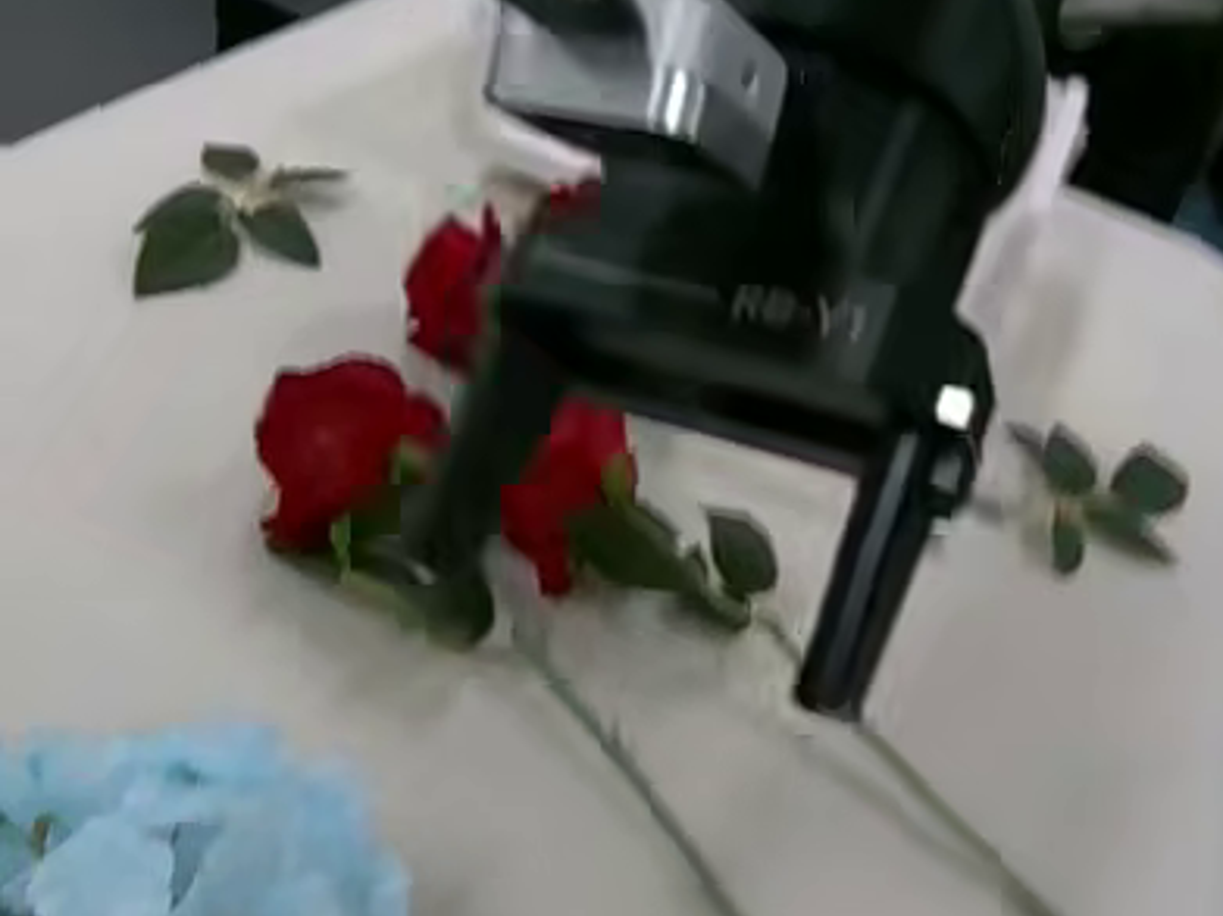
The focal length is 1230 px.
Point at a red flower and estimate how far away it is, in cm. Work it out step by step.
Position in the image: (445, 286)
Edge pixels: (428, 353), (465, 223)
Apparent size = sqrt((465 - 428)^2 + (353 - 223)^2) = 135 px
Actual size: about 7.0 cm
Depth = focal length * actual size / apparent size = 1230 * 7.0 / 135 = 63.8 cm
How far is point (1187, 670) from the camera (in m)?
0.621
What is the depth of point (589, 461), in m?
0.523
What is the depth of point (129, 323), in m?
0.604
